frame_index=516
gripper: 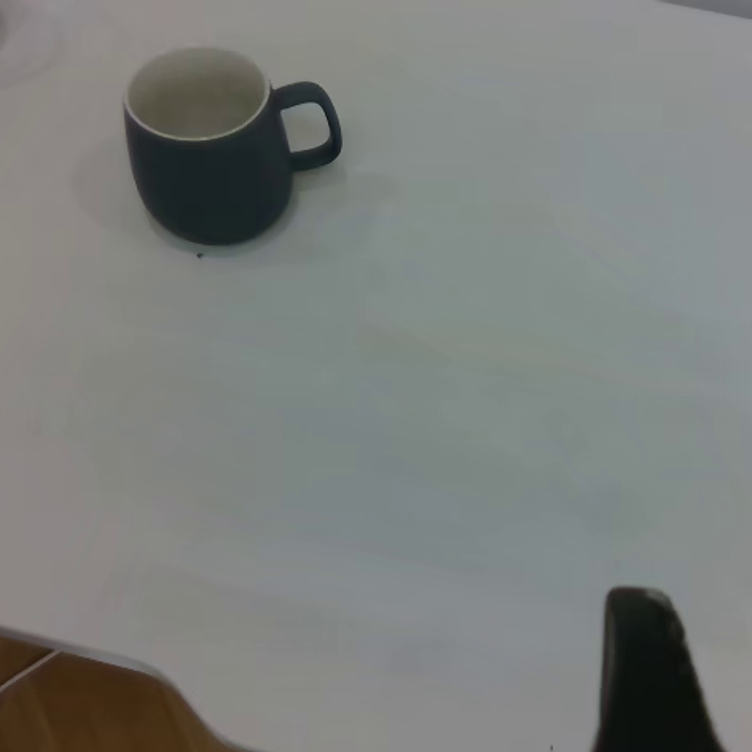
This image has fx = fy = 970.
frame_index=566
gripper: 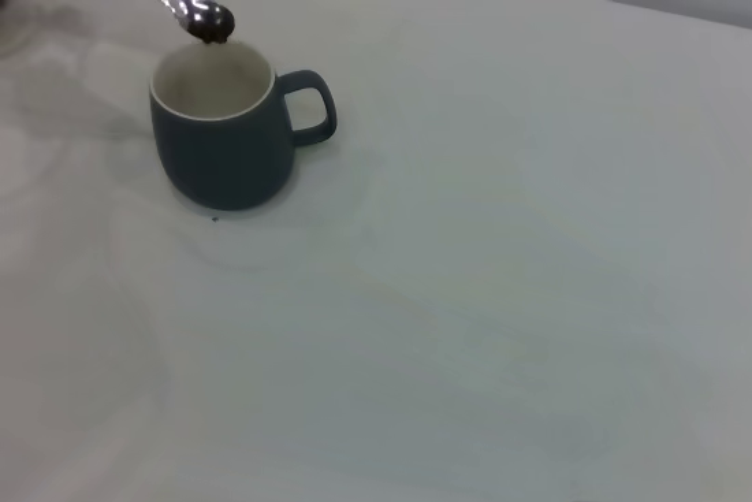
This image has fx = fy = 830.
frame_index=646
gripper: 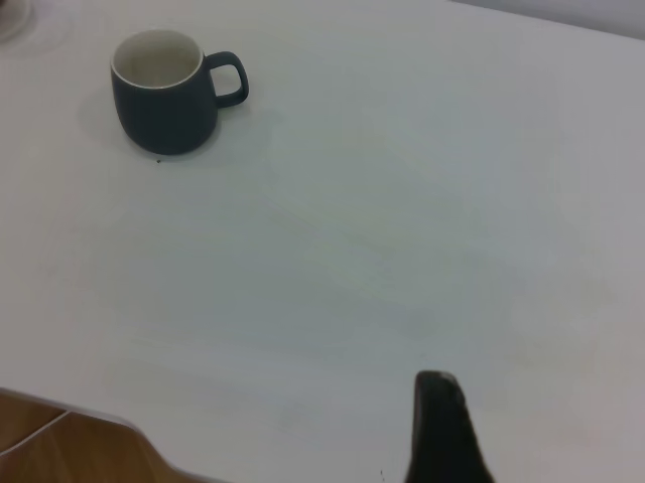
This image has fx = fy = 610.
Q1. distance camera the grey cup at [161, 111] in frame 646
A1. 54.1 centimeters.

